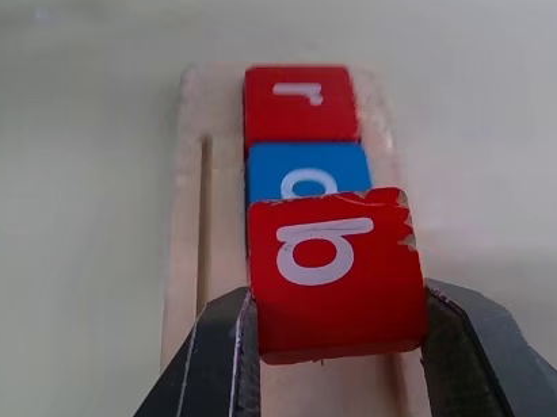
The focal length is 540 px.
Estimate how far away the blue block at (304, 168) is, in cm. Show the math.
Real size ≈ 3.2 cm
Edges: (247, 174), (366, 162)
Size in pixels = √((366 - 247)² + (174 - 162)²) = 120 px
Depth = focal length × real size / size in pixels = 540 × 3.2 / 120 = 14.4 cm
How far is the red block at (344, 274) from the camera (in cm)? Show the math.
Real size ≈ 3.0 cm
Edges: (253, 285), (420, 266)
Size in pixels = √((420 - 253)² + (285 - 266)²) = 168 px
Depth = focal length × real size / size in pixels = 540 × 3.0 / 168 = 9.6 cm
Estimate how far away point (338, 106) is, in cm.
15.3
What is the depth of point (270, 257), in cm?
10.0
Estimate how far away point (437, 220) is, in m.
0.144
